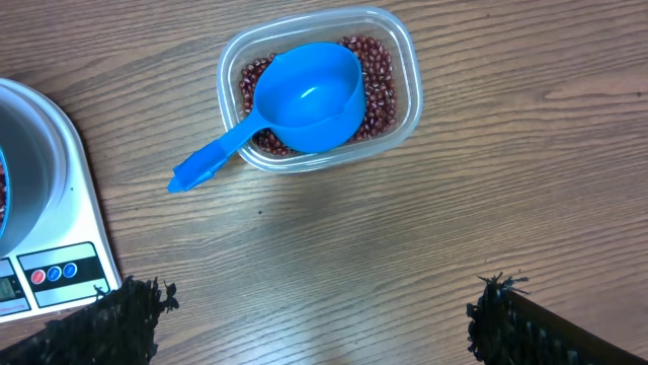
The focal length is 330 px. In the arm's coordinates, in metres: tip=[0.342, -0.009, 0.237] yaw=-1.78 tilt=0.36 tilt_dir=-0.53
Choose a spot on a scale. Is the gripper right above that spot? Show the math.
Scale: at (57, 267)
Where the gripper would land: (294, 193)
Offset right in the picture: about -0.221 m
Offset up in the picture: about -0.065 m
Picture right, in the arm's axes = (cos(yaw), sin(yaw)) = (cos(-1.78), sin(-1.78)) = (-0.208, -0.978)
Picture up, in the arm's axes = (-sin(yaw), cos(yaw)) = (0.978, -0.208)
Move = offset right * picture right + offset up * picture up = -0.221 * (-0.208, -0.978) + (-0.065) * (0.978, -0.208) = (-0.018, 0.230) m
Goal = tip + move = (0.342, -0.009) + (-0.018, 0.230) = (0.324, 0.221) m
Length of the move = sqrt((-0.018)^2 + 0.230^2) = 0.231 m
Lined up (within 0.02 m)? 0.231 >= 0.02, so no
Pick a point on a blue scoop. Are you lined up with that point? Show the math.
Blue scoop: at (309, 91)
Where the gripper would land: (294, 193)
Offset right in the picture: about 0.012 m
Offset up in the picture: about 0.097 m
Picture right, in the arm's axes = (cos(yaw), sin(yaw)) = (cos(-1.78), sin(-1.78)) = (-0.208, -0.978)
Picture up, in the arm's axes = (-sin(yaw), cos(yaw)) = (0.978, -0.208)
Move = offset right * picture right + offset up * picture up = 0.012 * (-0.208, -0.978) + 0.097 * (0.978, -0.208) = (0.092, -0.032) m
Goal = tip + move = (0.342, -0.009) + (0.092, -0.032) = (0.434, -0.041) m
Length of the move = sqrt(0.092^2 + (-0.032)^2) = 0.097 m
Lined up (within 0.02 m)? 0.097 >= 0.02, so no
